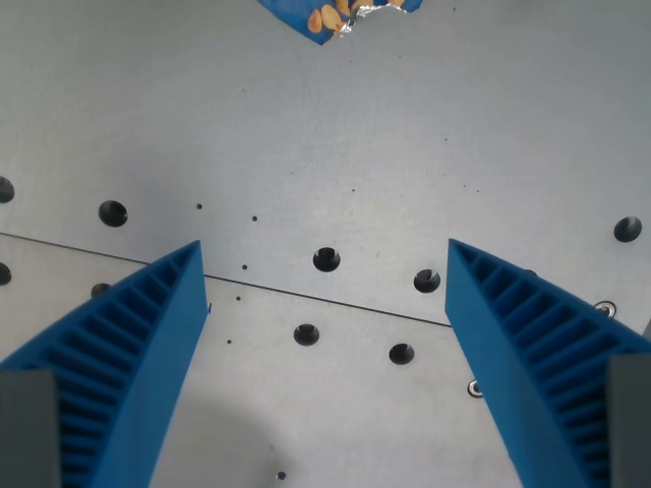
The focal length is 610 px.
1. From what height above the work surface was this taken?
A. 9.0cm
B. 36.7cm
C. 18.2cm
B
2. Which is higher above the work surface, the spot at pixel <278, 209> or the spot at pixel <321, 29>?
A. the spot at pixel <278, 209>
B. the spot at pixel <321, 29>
B
